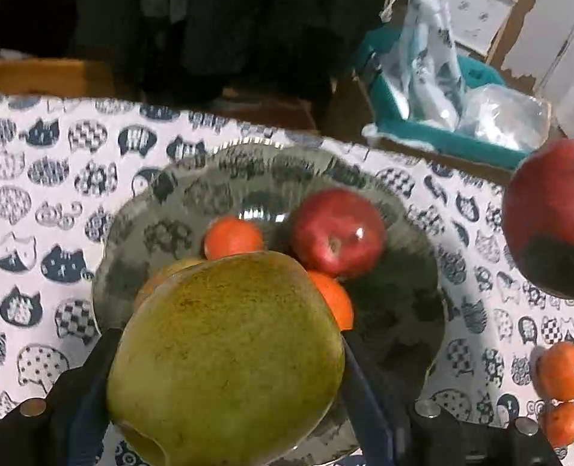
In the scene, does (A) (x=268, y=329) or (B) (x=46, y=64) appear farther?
(B) (x=46, y=64)

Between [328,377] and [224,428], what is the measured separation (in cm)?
3.0

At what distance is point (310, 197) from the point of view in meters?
0.262

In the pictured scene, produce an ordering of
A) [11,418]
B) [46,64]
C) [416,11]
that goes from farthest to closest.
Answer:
[46,64]
[416,11]
[11,418]

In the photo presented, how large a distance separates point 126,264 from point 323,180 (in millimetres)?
187

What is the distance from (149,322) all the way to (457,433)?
78mm

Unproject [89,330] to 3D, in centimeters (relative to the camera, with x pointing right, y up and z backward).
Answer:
(-14.5, -7.3, -23.9)

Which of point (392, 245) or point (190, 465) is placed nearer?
point (190, 465)

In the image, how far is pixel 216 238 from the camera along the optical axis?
0.856 feet

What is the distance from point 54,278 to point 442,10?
582mm

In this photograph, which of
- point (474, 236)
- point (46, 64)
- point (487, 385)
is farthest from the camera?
point (46, 64)

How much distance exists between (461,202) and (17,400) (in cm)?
45.1

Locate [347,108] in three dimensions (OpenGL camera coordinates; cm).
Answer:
(10.9, 21.4, -61.0)

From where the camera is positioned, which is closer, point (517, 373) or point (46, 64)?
point (517, 373)

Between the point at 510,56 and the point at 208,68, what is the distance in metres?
1.706

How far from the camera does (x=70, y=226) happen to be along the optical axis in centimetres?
27.4

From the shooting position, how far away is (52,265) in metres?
0.255

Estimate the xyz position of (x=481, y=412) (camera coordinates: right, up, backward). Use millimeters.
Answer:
(165, -143, -246)

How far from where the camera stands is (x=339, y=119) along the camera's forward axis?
2.098ft

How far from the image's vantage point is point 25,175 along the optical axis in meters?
0.280

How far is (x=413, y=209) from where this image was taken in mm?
342

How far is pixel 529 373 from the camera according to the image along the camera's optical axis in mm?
302

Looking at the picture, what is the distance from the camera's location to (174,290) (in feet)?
0.303
